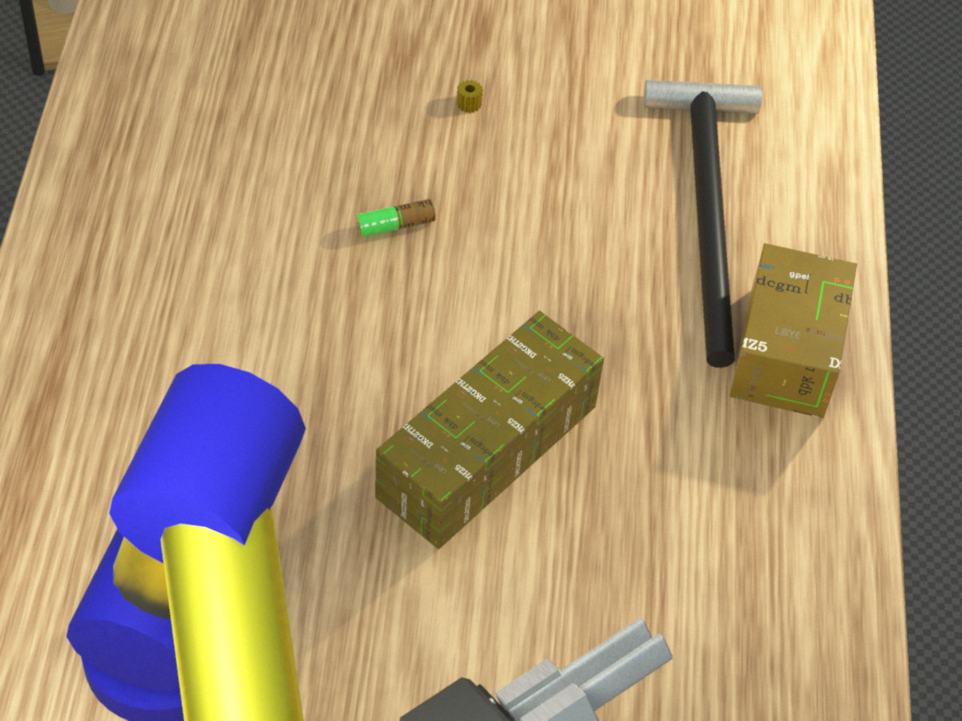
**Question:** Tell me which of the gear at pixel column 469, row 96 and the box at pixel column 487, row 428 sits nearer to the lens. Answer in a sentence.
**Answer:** It's the box.

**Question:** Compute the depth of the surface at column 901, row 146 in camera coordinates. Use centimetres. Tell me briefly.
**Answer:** About 312 cm.

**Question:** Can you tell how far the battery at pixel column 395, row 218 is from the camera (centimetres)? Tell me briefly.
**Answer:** Around 171 cm.

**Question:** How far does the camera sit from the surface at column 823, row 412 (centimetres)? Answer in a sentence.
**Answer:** Its depth is about 162 cm.

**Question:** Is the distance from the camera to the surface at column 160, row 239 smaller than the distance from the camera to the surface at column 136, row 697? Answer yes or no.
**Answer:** no

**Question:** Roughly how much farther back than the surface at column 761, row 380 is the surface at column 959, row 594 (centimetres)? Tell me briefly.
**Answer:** About 101 cm further away.

